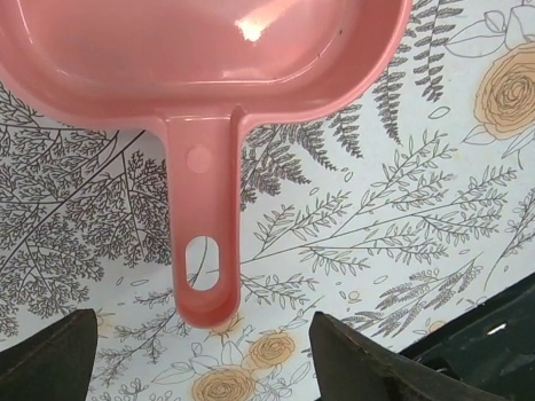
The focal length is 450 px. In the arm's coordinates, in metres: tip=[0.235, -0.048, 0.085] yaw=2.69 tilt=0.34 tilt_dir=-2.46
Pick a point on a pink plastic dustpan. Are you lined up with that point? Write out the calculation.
Pink plastic dustpan: pixel (195, 57)
Where the gripper would land: (182, 223)
Offset right in the image ~ 0.006 m
Offset up in the image ~ 0.072 m
Image right, in the arm's axes = (cos(yaw), sin(yaw)) = (cos(2.69), sin(2.69)) = (-0.900, 0.436)
Image up, in the arm's axes = (-sin(yaw), cos(yaw)) = (-0.436, -0.900)
Move = offset right * image right + offset up * image up = 0.006 * (-0.900, 0.436) + 0.072 * (-0.436, -0.900) = (-0.037, -0.062) m
Goal = tip + move = (0.235, -0.048) + (-0.037, -0.062) = (0.198, -0.110) m
Distance to move = sqrt((-0.037)**2 + (-0.062)**2) = 0.072 m
Lined up (within 0.02 m)? 0.072 >= 0.02, so no
